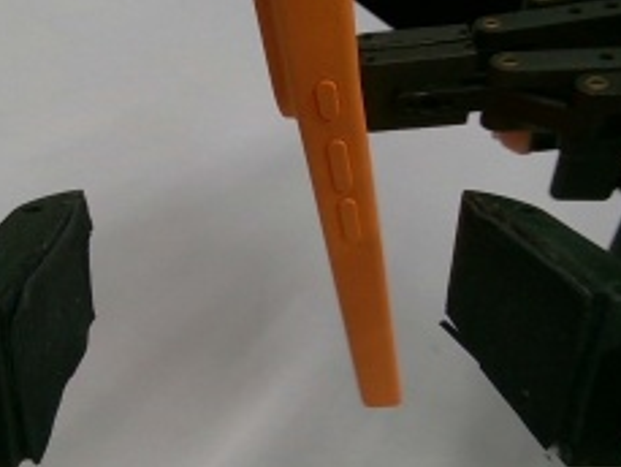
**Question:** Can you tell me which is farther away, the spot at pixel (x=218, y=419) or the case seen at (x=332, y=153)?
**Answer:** The spot at pixel (x=218, y=419).

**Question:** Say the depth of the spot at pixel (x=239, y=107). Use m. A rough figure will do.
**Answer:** 0.37 m.

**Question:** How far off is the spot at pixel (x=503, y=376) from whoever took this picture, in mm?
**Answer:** 97 mm.

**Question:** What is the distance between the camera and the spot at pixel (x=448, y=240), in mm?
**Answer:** 376 mm.

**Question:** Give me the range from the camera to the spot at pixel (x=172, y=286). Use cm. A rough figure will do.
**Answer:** 27 cm.

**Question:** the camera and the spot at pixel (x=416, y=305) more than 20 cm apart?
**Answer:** Yes.

